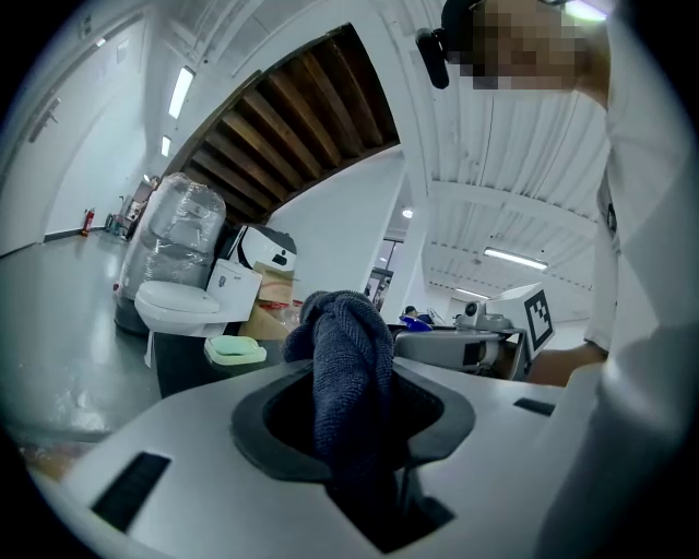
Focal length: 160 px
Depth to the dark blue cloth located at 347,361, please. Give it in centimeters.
7.6 centimeters.
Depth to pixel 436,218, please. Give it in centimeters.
260.7 centimeters.
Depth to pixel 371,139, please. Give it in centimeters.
141.3 centimeters.
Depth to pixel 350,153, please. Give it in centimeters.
155.5 centimeters.
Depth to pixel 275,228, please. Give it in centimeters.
195.1 centimeters.
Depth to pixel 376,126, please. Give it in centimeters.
125.1 centimeters.
